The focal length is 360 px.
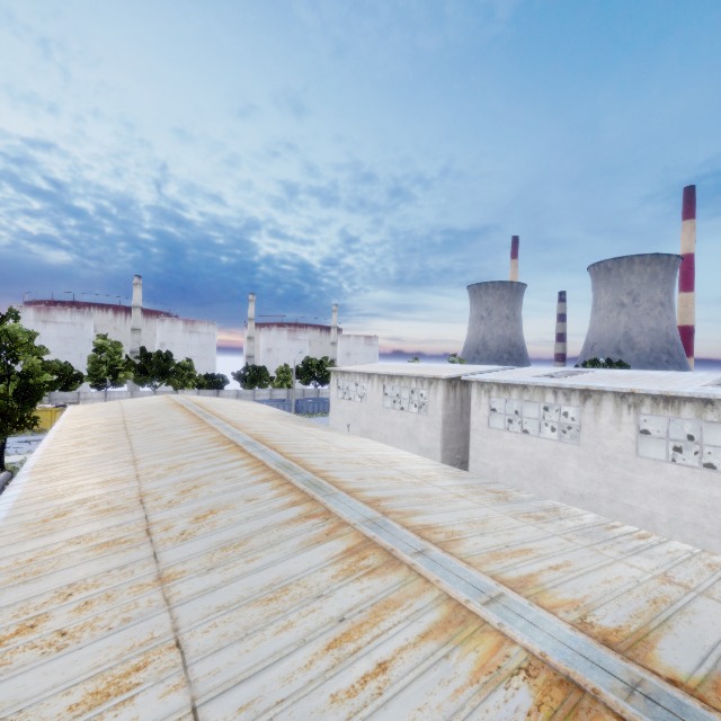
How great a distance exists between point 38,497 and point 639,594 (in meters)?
13.1

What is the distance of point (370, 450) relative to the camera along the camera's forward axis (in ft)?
49.4

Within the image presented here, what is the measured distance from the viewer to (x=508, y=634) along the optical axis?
423cm

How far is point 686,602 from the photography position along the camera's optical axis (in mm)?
5422

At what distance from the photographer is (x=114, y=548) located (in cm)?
665

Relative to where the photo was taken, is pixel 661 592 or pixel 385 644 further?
pixel 661 592

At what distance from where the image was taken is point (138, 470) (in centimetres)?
1091

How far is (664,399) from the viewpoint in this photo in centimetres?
1608

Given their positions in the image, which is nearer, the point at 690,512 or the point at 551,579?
the point at 551,579

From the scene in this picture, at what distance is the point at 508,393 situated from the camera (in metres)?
22.3

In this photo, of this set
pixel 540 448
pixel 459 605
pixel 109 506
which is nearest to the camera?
pixel 459 605

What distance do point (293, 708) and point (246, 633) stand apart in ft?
4.00

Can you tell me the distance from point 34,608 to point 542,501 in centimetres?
1111

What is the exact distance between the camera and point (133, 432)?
16.2 meters

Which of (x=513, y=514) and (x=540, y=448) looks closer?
(x=513, y=514)

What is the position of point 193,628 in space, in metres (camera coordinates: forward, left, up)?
(4.63, 2.15, -3.44)

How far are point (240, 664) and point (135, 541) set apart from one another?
13.2 feet

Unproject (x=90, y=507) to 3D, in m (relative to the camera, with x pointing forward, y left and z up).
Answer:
(8.48, 6.34, -3.46)

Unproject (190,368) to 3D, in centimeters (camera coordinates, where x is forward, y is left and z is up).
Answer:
(6191, 2912, -145)

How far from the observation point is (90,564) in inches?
243

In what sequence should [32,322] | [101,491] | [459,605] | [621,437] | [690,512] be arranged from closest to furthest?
1. [459,605]
2. [101,491]
3. [690,512]
4. [621,437]
5. [32,322]

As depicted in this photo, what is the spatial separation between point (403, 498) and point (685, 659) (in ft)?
17.7

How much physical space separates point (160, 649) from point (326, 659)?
6.69ft
